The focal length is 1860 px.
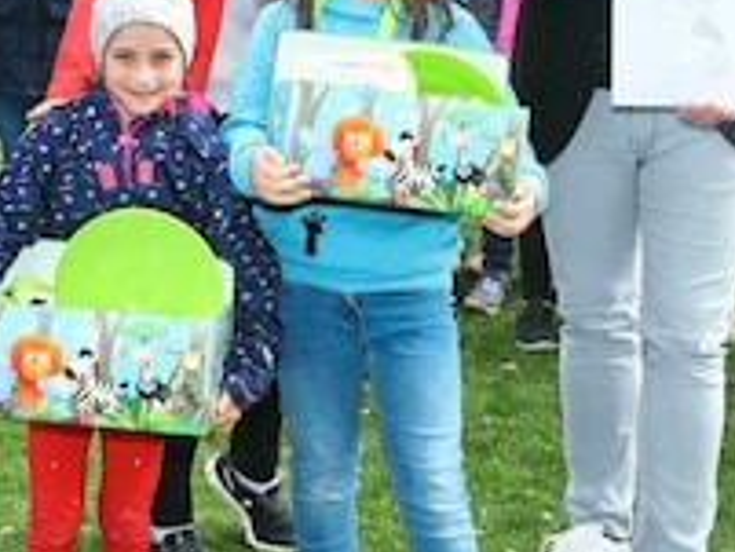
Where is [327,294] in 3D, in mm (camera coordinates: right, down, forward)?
(-84, 37, 3847)

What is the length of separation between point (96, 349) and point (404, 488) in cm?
78

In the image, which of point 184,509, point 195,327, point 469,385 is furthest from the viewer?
point 469,385

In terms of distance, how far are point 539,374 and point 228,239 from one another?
318cm

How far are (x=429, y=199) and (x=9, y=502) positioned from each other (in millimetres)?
2173

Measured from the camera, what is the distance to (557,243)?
14.3 ft

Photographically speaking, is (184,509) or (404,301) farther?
(184,509)

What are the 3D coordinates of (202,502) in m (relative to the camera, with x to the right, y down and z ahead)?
(-0.47, 0.64, 5.33)

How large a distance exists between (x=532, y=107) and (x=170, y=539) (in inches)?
54.9

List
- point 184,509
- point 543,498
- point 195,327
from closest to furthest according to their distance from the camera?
point 195,327, point 184,509, point 543,498

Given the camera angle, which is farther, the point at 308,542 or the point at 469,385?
the point at 469,385

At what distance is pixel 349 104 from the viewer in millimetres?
3563

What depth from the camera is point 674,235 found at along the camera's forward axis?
419 centimetres

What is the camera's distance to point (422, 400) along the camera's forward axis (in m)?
3.86

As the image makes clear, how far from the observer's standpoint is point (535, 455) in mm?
5918

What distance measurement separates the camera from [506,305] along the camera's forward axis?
7.79 meters

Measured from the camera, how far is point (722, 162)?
4.13 m

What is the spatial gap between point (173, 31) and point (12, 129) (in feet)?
12.5

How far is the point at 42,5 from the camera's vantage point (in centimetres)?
714

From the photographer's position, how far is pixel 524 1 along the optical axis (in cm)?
429

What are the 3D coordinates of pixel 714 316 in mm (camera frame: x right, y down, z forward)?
(775, 87, 4238)

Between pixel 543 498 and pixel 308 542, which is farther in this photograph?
pixel 543 498

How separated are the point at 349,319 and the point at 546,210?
634mm
